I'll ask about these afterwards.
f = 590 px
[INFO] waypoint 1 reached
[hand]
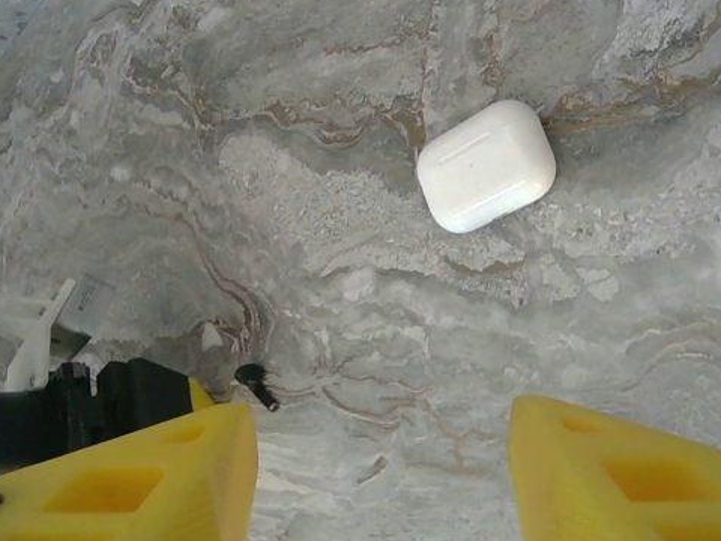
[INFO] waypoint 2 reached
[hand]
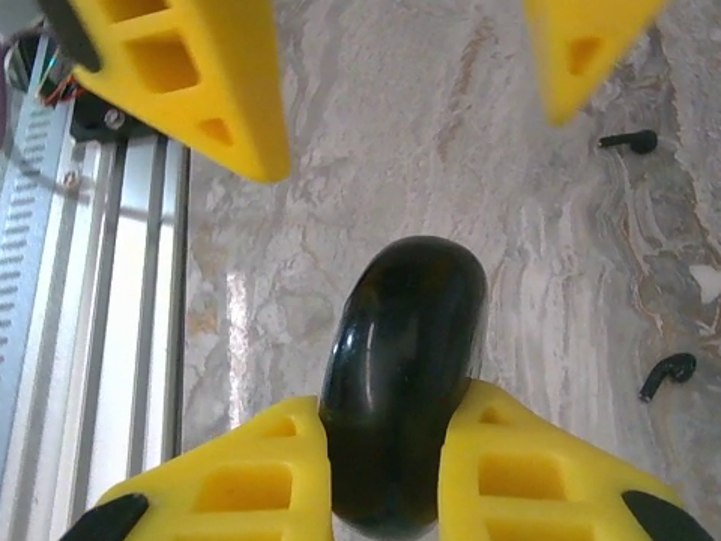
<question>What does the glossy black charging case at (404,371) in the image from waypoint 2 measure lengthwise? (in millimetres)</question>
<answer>45</answer>
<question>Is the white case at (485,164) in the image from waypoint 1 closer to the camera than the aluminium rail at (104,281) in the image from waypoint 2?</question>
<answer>yes</answer>
